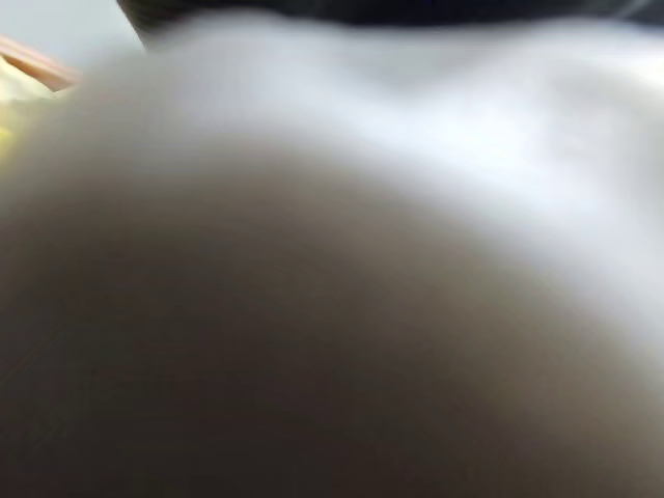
Question: How far does the spot at (190, 250) lie from the point of view of this shot (centimeters)? Just the number.
Answer: 5.0

Question: How far off is the spot at (42, 125) from whoever took this picture (centimeters)? Just the number.
Answer: 6.3

Question: depth from camera for the spot at (598, 470)
(Unit: centimeters) Just the number.
Answer: 4.1

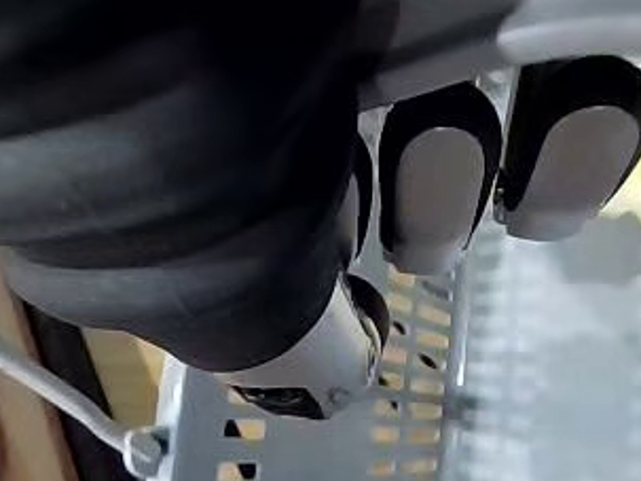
Question: How far does the spot at (159, 469) lie from the point of view of this shot (centimeters)? Just the number.
Answer: 20.3

Question: How far off is the spot at (561, 39) from whoever took this picture (centimeters)? Just the number.
Answer: 7.1

Question: depth from camera for the spot at (417, 30)
(Unit: centimeters) Just the number.
Answer: 7.1

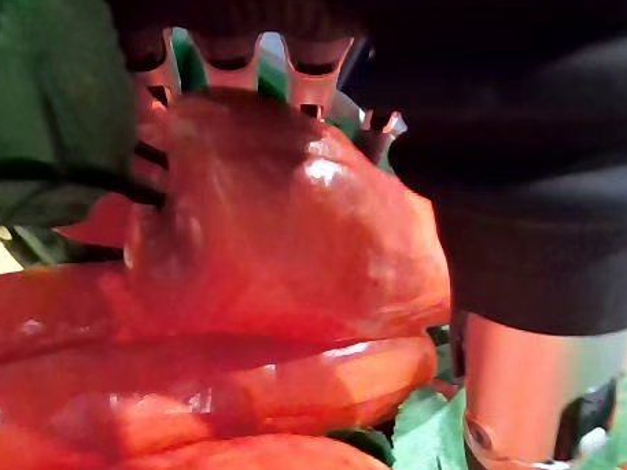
Question: How far does the spot at (18, 125) lie from the point of view of this shot (centimeters)? Just the number.
Answer: 8.7

Question: How far off is the spot at (565, 455) from whoever took this picture (centimeters)? Just the number.
Answer: 10.9

Question: depth from camera for the spot at (65, 56)
(Unit: centimeters) Just the number.
Answer: 8.6

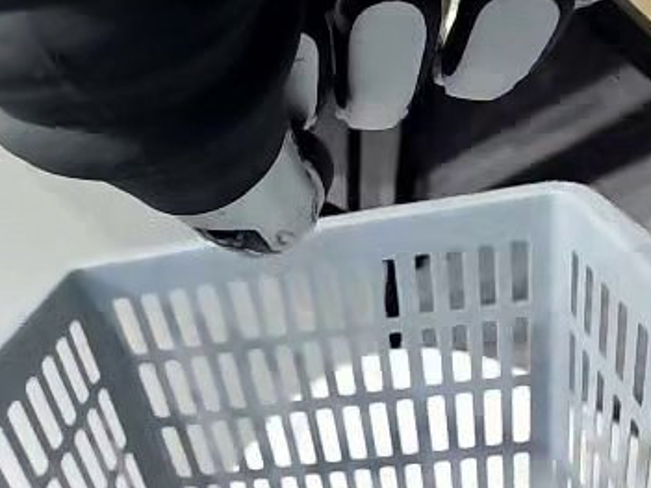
Question: How far does the spot at (607, 359) lie from the point of view of this shot (centimeters)? Just the number.
Answer: 24.0

Question: How far off is the spot at (427, 301) from whoever took this picture (centimeters)? Just the number.
Answer: 30.4

Question: depth from camera for the spot at (134, 353)
(Unit: centimeters) Just the number.
Answer: 30.6

